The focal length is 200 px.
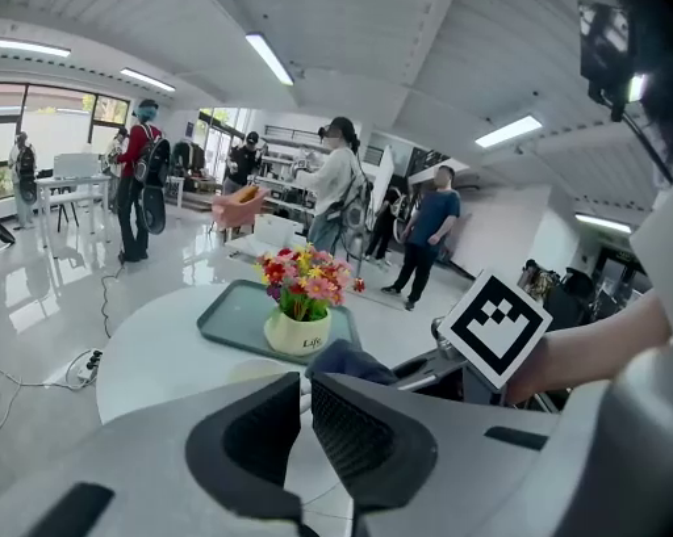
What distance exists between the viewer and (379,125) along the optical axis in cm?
329.9

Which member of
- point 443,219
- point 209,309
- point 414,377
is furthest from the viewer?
point 443,219

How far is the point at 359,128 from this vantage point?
3536 mm

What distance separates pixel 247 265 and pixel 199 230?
1671 millimetres

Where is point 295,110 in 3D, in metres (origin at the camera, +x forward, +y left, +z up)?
(3.307, 0.705, 3.131)

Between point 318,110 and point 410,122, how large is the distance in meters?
1.66

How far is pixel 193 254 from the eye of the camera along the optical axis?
5.993 ft

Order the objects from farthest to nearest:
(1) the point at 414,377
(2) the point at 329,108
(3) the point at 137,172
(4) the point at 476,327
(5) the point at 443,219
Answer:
(2) the point at 329,108
(5) the point at 443,219
(3) the point at 137,172
(1) the point at 414,377
(4) the point at 476,327

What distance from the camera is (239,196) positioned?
239.2cm

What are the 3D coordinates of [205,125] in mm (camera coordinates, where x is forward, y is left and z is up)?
(3504, 2931, 3472)

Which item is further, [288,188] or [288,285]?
[288,188]

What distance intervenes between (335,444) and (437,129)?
406.5 centimetres

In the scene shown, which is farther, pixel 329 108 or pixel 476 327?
pixel 329 108

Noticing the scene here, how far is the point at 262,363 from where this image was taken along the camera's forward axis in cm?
19.9

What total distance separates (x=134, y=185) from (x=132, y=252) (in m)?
0.63

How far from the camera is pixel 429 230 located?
86.39 inches

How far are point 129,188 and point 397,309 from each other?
297.5 centimetres

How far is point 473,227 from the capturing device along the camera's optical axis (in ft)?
14.48

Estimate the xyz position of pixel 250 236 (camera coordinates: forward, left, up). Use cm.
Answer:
(168.1, 77.2, 29.4)

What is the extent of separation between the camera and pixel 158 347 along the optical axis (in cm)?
23.4

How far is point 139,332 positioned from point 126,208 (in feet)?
5.90

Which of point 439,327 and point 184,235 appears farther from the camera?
point 184,235

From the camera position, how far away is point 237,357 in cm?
29.1
